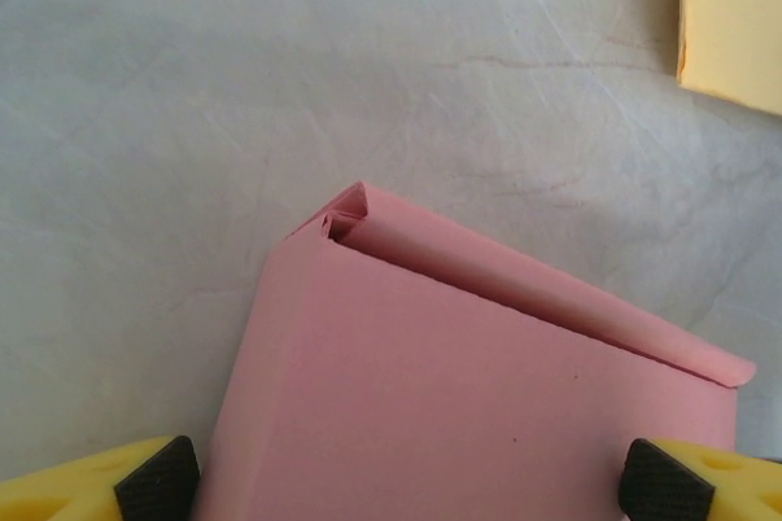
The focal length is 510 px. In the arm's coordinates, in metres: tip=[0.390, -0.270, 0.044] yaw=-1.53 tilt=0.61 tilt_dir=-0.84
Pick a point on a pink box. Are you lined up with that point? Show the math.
Pink box: at (438, 399)
Spot straight below the gripper: (412, 465)
Gap right in the image ~ -0.002 m
Gap up in the image ~ 0.016 m
Image right, in the arm's axes = (cos(yaw), sin(yaw)) = (cos(-1.53), sin(-1.53)) = (0.041, -0.999)
Image up, in the arm's axes = (-sin(yaw), cos(yaw)) = (0.999, 0.041)
Move = gap right * image right + gap up * image up = -0.002 * (0.041, -0.999) + 0.016 * (0.999, 0.041) = (0.016, 0.003) m
Target = tip + move = (0.390, -0.270) + (0.016, 0.003) = (0.406, -0.267) m
Length of the move = sqrt(0.016**2 + 0.003**2) = 0.016 m
Lined up (within 0.02 m)? 0.016 < 0.02, so yes
